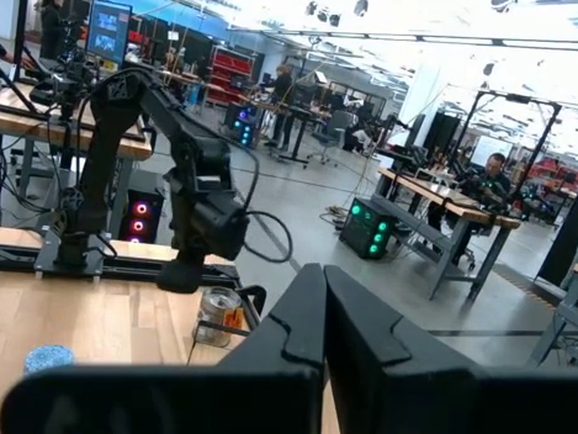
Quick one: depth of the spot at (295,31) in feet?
I'd estimate 18.6 feet.

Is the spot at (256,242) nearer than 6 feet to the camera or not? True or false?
false

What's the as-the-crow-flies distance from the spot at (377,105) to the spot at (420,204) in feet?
Somewhere around 8.2 feet.

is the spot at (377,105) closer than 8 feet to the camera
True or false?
false

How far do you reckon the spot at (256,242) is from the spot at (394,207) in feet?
Straight line: 4.1 feet.

